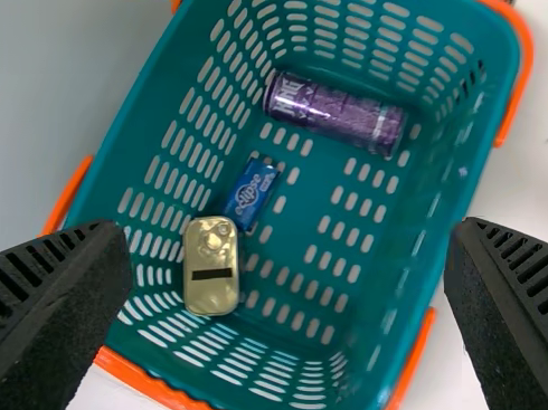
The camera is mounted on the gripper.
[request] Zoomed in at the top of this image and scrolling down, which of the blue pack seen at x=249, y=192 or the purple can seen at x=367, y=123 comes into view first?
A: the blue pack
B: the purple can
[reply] B: the purple can
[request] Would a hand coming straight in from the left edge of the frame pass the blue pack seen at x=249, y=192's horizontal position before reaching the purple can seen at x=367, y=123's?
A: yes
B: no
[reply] A: yes
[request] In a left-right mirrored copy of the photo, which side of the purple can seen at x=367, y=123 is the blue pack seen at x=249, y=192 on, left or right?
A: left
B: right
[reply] B: right
